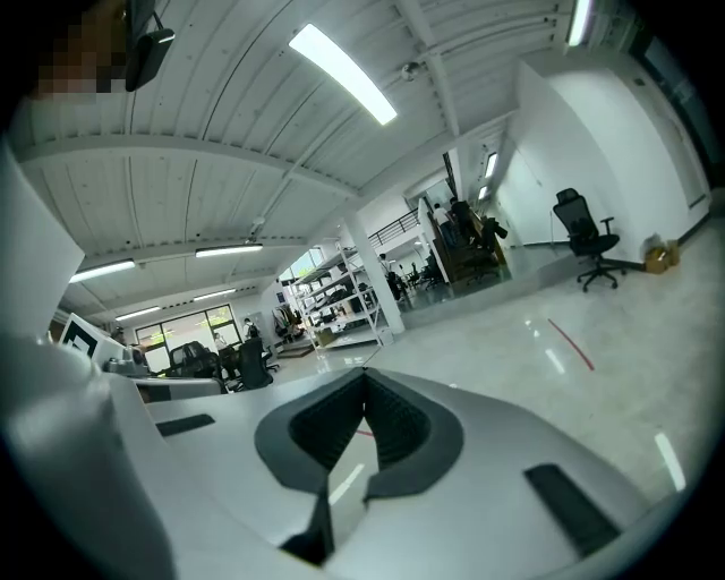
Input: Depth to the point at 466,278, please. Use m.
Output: 3.92 meters
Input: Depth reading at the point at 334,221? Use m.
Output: 3.41 meters
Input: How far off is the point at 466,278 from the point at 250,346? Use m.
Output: 4.52 meters
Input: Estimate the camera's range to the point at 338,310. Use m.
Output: 4.96 meters
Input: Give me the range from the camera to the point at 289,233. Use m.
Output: 3.50 meters
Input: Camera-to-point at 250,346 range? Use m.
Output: 1.62 meters
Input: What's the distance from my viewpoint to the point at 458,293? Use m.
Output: 2.84 meters
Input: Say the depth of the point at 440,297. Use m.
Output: 3.22 meters
